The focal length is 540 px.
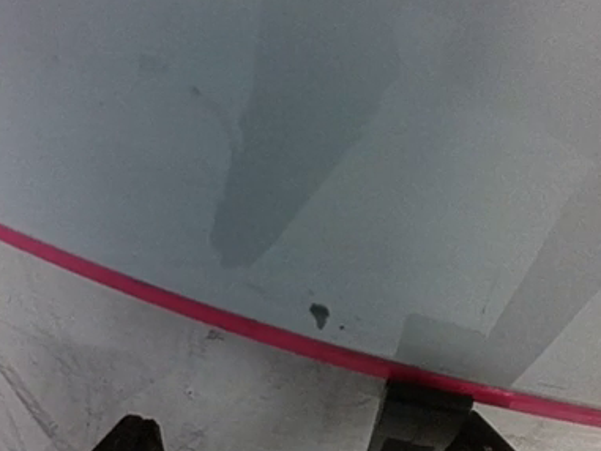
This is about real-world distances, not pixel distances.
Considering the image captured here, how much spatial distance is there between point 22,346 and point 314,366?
0.080m

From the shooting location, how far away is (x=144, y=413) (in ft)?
0.418

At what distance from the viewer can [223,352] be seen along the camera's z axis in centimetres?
12.3

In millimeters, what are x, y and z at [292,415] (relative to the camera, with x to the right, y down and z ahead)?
(-2, 44, 121)

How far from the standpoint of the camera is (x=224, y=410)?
0.124m

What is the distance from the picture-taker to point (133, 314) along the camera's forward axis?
0.127 m

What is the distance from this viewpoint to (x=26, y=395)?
0.134m

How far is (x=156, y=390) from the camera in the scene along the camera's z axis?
0.127m

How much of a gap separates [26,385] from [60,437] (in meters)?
0.017

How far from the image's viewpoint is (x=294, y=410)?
0.121 m

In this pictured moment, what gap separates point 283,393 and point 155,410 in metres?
0.033

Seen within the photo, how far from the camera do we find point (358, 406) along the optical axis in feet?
0.389

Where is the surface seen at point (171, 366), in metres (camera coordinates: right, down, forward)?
(-0.031, 0.034, 0.126)

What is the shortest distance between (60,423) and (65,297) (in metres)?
0.036
